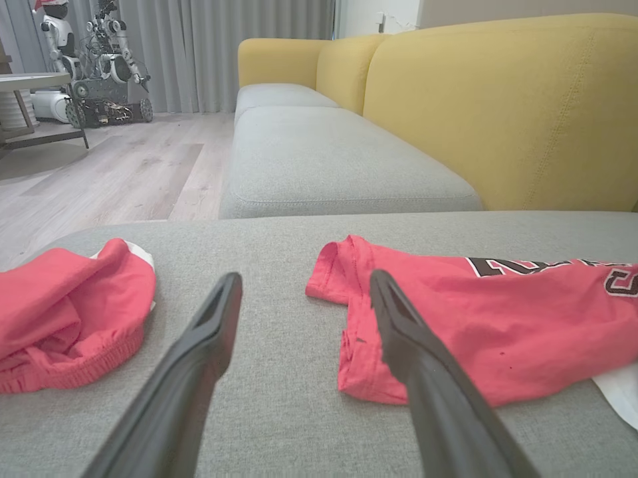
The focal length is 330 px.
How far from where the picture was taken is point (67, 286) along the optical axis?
229mm

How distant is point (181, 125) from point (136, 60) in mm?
982

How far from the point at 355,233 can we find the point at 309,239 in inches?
2.47

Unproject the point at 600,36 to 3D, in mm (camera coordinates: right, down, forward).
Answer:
(479, -346, 558)

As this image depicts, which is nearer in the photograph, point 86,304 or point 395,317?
point 395,317

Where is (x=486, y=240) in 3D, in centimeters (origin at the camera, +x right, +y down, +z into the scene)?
(20.9, 0.2, 41.5)

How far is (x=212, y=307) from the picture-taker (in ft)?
0.295

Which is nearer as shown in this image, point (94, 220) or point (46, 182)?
point (94, 220)

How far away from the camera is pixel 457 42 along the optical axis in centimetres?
90.5

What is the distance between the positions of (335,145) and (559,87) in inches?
18.48

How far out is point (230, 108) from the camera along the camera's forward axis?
139.30 inches

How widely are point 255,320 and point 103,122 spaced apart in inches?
127.64

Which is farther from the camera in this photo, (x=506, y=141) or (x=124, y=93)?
(x=124, y=93)

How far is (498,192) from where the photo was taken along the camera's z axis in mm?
731

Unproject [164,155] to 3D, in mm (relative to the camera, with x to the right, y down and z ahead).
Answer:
(-978, -529, 2024)

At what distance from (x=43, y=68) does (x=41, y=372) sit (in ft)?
13.270

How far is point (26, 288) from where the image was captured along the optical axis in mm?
214

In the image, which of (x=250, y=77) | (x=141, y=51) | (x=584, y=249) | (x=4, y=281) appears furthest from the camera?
(x=141, y=51)

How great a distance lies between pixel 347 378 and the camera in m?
0.208

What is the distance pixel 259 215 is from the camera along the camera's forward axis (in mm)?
619

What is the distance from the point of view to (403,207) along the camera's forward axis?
0.665 meters

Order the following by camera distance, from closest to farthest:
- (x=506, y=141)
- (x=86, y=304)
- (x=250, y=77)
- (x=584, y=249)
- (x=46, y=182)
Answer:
1. (x=86, y=304)
2. (x=584, y=249)
3. (x=506, y=141)
4. (x=46, y=182)
5. (x=250, y=77)

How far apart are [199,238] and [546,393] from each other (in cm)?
37.6
